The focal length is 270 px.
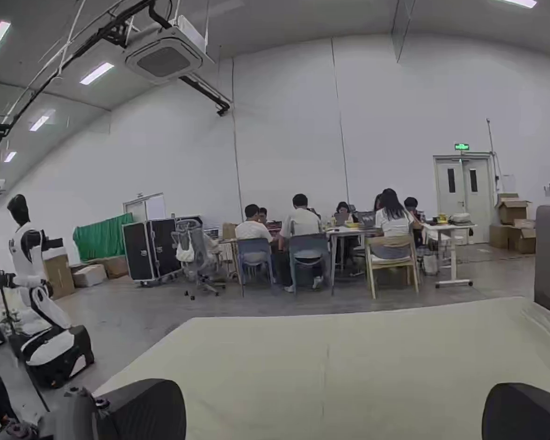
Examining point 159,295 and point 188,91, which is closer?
point 159,295

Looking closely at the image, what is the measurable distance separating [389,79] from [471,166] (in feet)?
9.347

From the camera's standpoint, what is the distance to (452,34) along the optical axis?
4767 mm

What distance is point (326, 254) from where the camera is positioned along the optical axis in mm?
3183

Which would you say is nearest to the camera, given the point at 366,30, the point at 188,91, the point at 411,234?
the point at 411,234

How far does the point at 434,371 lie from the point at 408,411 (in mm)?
210

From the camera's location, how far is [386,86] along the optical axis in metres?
5.435

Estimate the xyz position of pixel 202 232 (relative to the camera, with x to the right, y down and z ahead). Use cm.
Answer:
(-103.8, 15.3, 374.2)

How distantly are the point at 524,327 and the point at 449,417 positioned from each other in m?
0.640

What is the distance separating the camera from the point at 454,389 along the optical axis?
524 millimetres

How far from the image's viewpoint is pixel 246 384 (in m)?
0.787

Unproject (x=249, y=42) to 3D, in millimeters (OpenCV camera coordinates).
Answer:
(-852, -4434, 5838)

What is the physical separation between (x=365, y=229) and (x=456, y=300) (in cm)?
147.5

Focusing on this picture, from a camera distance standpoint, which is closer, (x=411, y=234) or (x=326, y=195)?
(x=411, y=234)

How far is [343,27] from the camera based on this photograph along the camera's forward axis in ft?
17.297

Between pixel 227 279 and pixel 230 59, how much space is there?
5722 mm

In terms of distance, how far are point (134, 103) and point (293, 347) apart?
9.059 metres

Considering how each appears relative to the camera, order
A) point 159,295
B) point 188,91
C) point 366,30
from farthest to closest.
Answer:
point 188,91, point 366,30, point 159,295

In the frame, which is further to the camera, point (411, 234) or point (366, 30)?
point (366, 30)

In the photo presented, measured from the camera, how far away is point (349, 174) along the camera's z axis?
227.51 inches

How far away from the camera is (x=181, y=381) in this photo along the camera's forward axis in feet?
2.758

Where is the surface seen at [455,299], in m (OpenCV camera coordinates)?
(1.877, 0.812, 2.249)

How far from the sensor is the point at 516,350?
571mm
